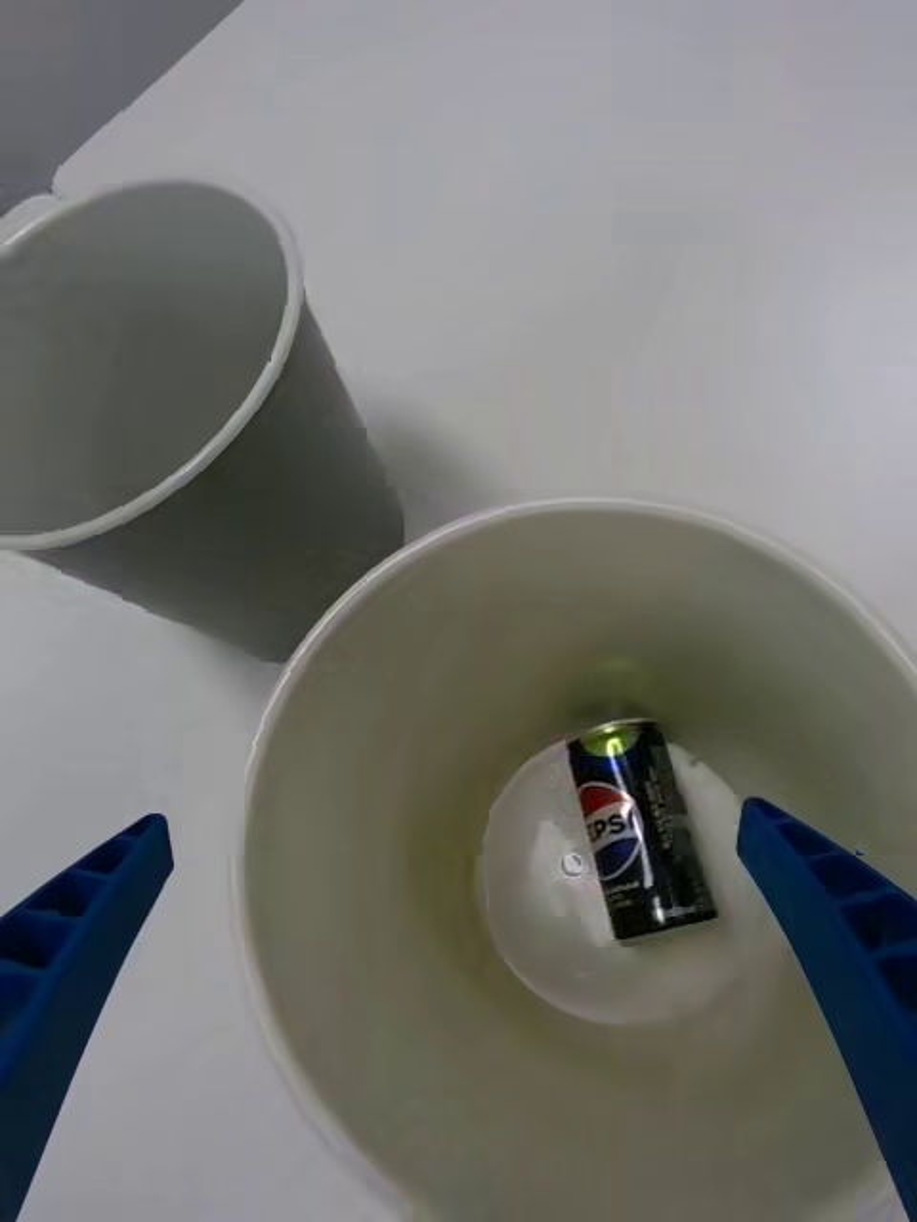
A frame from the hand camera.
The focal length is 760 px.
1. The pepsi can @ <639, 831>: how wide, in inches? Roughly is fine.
~2 inches
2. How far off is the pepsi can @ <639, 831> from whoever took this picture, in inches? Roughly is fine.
~14 inches
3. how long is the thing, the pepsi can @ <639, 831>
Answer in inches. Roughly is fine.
~4 inches
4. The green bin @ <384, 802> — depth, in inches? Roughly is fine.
~12 inches
